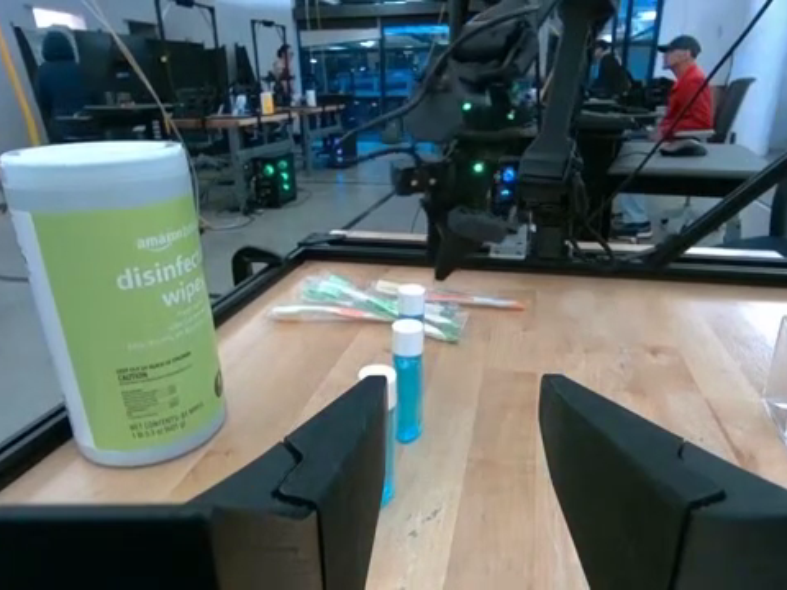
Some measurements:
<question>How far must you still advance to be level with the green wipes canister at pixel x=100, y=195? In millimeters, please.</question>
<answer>216 mm</answer>
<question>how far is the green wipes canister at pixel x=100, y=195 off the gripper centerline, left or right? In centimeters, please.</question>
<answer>19.5 cm left</answer>
